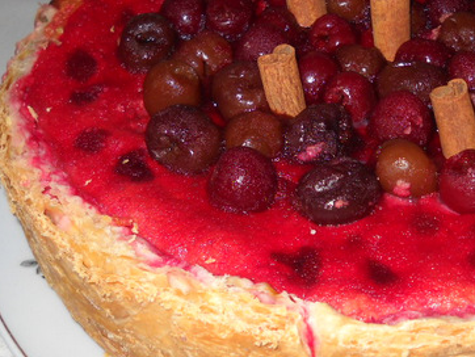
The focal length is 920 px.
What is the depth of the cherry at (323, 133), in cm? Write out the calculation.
Opposite edges: (284, 133), (354, 133)
Physical size ≈ 2.2 cm
Apparent size = 354 − 284 = 70 px
Distance = focal length × physical size ÷ apparent size = 920 × 2.2 ÷ 70 = 28.9 cm
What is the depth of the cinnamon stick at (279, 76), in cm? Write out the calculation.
Opposite edges: (277, 46), (292, 117)
Physical size ≈ 2.3 cm
Apparent size = √((292 − 277)² + (117 − 46)²) = 73 px
Distance = focal length × physical size ÷ apparent size = 920 × 2.3 ÷ 73 = 29.0 cm
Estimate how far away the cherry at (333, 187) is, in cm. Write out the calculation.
Opposite edges: (295, 191), (381, 191)
Physical size ≈ 2.6 cm
Apparent size = 381 − 295 = 86 px
Distance = focal length × physical size ÷ apparent size = 920 × 2.6 ÷ 86 = 27.8 cm
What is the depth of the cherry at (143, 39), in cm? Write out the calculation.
Opposite edges: (144, 13), (144, 73)
Physical size ≈ 2.1 cm
Apparent size = 73 − 13 = 60 px
Distance = focal length × physical size ÷ apparent size = 920 × 2.1 ÷ 60 = 32.2 cm
